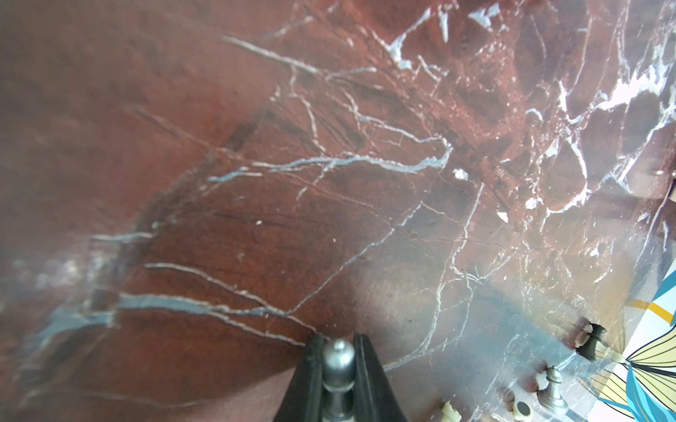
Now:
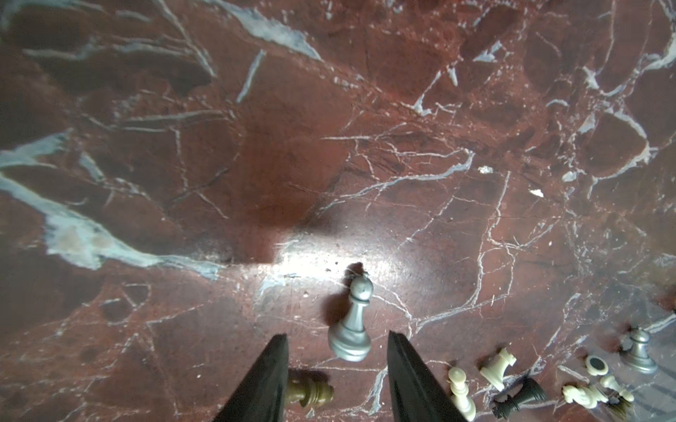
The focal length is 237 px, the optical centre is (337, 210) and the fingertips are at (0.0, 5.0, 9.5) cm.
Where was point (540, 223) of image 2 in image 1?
[500, 253]
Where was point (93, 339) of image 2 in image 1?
out of view
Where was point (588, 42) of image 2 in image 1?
[567, 54]
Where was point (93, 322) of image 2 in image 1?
out of view
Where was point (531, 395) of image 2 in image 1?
out of view
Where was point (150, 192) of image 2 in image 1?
out of view
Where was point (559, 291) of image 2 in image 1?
[504, 331]
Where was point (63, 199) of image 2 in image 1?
out of view
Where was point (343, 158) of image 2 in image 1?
[266, 93]
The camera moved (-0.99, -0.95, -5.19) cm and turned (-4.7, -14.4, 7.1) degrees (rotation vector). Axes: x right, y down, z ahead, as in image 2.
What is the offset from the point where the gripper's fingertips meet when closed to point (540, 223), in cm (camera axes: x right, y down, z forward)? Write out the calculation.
In image 1: (500, 253)
Lens distortion: small
Without the rotation = (500, 253) rotated by (4.7, 14.4, -7.1) degrees = (611, 212)
Disparity in x = 611 - 540 = 71 px
Pixels from centre = 611 - 337 = 274 px
Depth = (focal length · move right - pixels from centre · move ahead) / disparity = (237 · (-0.99) - 274 · (-5.19)) / 71 = (-234.63 - (-1422.06)) / 71 = 1187.43 / 71 = 16.7 cm
Right of the camera = (x - centre x) · depth / focal length = (540 - 337) · 16.7 / 237 = 14.3 cm
Down from the camera = (y - centre y) · depth / focal length = (223 - 210) · 16.7 / 237 = 0.9 cm
Offset = (right, down, depth) - fingertips = (14.3, 0.9, 16.7) - (0.0, 5.0, 9.5) = (14.3, -4.1, 7.2) cm
Between the fingers? no
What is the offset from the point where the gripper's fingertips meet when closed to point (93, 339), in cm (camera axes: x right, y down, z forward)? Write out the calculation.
In image 1: out of view, so can't triangulate
Depth ≈ 11.1 cm
Right of the camera ≈ -11.5 cm
Down from the camera ≈ 5.7 cm
Offset = (right, down, depth) - fingertips = (-11.5, 5.7, 11.1) - (0.0, 5.0, 9.5) = (-11.5, 0.7, 1.6) cm
Between the fingers? no
